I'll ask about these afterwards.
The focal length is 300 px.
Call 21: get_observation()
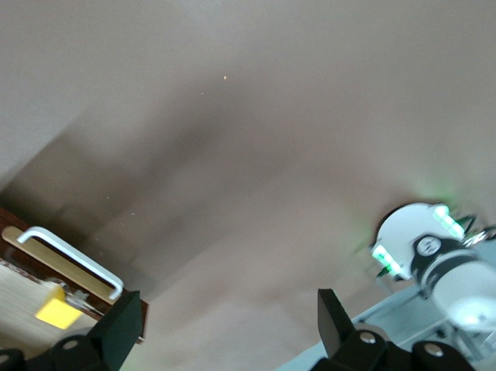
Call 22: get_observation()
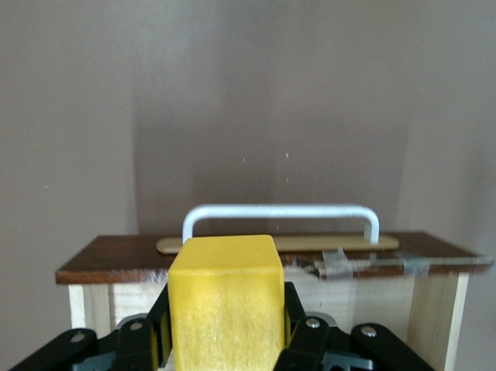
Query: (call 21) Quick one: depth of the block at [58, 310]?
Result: 45.1 cm
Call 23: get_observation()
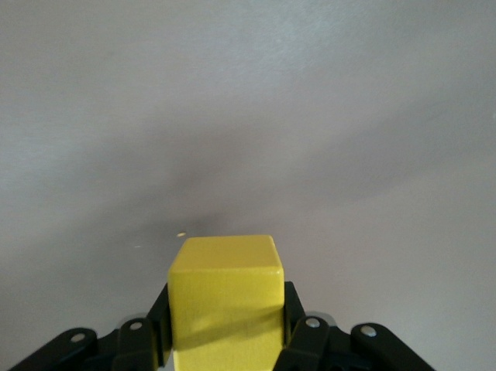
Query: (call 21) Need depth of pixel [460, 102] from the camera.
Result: 56.4 cm
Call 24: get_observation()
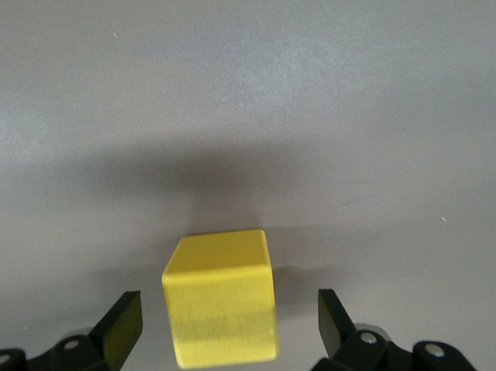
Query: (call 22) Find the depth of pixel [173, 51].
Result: 33.5 cm
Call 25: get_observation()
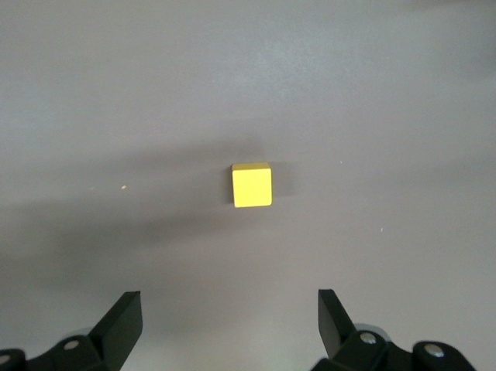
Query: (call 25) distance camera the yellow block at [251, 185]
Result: 39.8 cm
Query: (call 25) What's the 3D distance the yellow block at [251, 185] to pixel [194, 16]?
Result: 22.8 cm
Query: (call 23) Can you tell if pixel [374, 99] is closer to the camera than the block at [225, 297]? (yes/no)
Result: no
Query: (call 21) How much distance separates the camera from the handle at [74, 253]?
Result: 43.5 cm
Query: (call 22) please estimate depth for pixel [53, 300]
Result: 37.4 cm
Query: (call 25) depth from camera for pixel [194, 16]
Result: 37.7 cm
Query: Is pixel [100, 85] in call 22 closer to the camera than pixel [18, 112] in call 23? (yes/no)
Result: no
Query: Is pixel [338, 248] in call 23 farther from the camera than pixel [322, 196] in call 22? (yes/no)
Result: no
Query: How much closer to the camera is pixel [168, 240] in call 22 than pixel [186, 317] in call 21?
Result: 49.3 cm
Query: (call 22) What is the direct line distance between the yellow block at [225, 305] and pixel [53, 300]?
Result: 35.5 cm
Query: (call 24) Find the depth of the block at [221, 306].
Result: 13.3 cm
